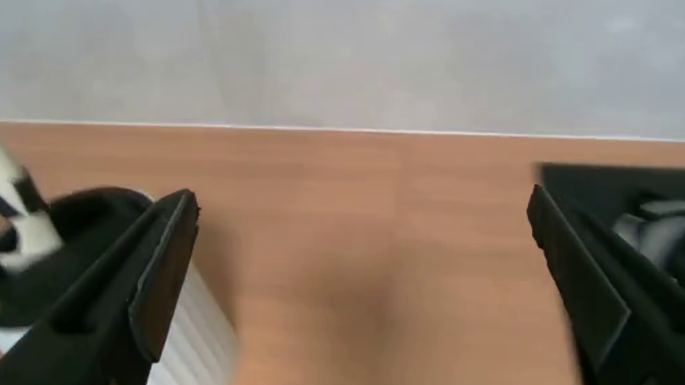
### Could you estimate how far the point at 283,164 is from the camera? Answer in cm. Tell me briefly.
The camera is separated from the point at 283,164 by 74.3cm.

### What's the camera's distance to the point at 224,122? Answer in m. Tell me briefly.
From the lens, the point at 224,122 is about 0.836m away.

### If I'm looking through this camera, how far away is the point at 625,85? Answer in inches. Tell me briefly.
The z-distance from the camera to the point at 625,85 is 27.2in.

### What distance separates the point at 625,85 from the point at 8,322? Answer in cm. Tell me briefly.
A straight line from the point at 625,85 to the point at 8,322 would be 80.5cm long.

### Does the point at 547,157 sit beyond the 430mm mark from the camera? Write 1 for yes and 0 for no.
1

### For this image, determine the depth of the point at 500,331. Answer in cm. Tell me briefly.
Looking through the camera, the point at 500,331 is about 48.6cm away.

